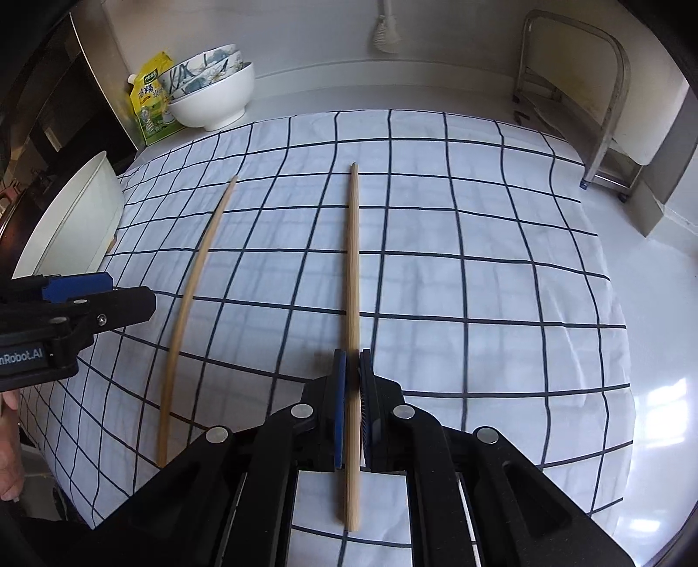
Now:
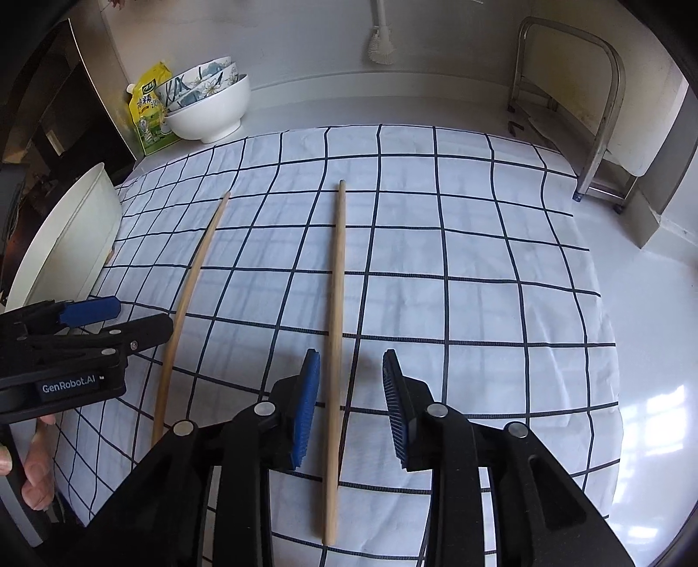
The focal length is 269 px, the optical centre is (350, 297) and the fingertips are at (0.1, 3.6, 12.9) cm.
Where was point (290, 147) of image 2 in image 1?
[299, 131]
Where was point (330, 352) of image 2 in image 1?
[347, 332]
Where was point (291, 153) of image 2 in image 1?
[300, 137]
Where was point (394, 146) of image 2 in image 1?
[405, 130]
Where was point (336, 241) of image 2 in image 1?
[349, 222]
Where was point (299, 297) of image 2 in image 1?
[314, 277]
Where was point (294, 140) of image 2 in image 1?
[303, 124]
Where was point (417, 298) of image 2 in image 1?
[434, 277]
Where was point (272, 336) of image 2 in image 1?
[287, 317]
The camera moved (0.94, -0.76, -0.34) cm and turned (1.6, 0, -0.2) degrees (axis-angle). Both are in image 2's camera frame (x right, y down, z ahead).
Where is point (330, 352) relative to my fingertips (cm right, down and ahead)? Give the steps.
Same point in image 1: (347, 332)
Lens distortion: small
Without the rotation = (347, 332) rotated by (-1.6, 0, 0.2) degrees = (347, 340)
Shift in x = 347 - 330 = 17 px
Pixels from centre = 347 - 350 = -3 px
Depth = (focal length * move right - pixels from centre * move ahead) / shift = (269 * 0.94 - (-3) * (-0.34)) / 17 = (252.86 - 1.02) / 17 = 251.84 / 17 = 14.8 cm
Right of the camera = (x - centre x) * depth / focal length = (330 - 350) * 14.8 / 269 = -1.1 cm
Down from the camera = (y - centre y) * depth / focal length = (352 - 297) * 14.8 / 269 = 3.0 cm
Offset = (right, down, depth) - fingertips = (-1.1, 3.0, 14.8) - (0.1, 3.6, 12.9) = (-1.2, -0.6, 1.9) cm
Between the fingers? no
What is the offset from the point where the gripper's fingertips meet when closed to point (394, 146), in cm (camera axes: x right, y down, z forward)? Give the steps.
Same point in image 1: (405, 130)
Lens distortion: too large to triangulate
Depth: about 19.7 cm
Right of the camera: about 3.7 cm
Down from the camera: about -12.6 cm
Offset = (right, down, depth) - fingertips = (3.7, -12.6, 19.7) - (0.1, 3.6, 12.9) = (3.6, -16.2, 6.8) cm
Between the fingers? no
